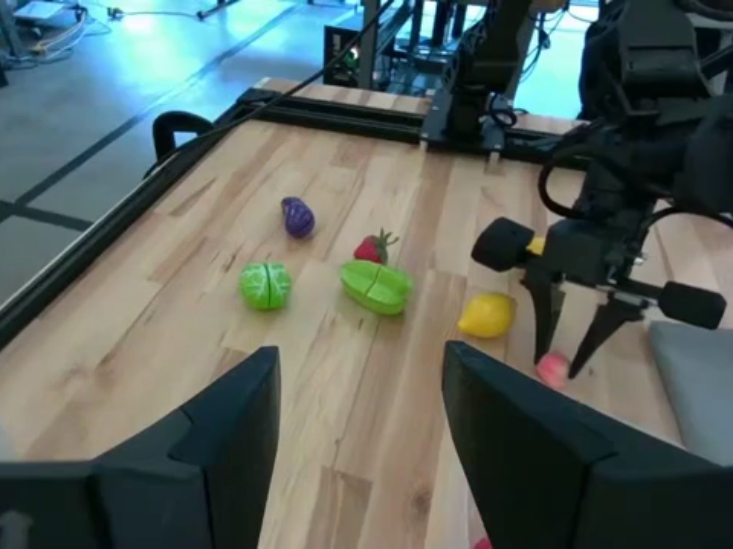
(1) Would moving the gripper rightward in the image take it from the red strawberry @ column 371, row 250 toward the yellow lemon @ column 489, row 310?
Solution: Yes
(2) Would the yellow lemon @ column 489, row 310 have to move leftward in the image to sit directly above or below the red strawberry @ column 371, row 250?
Solution: Yes
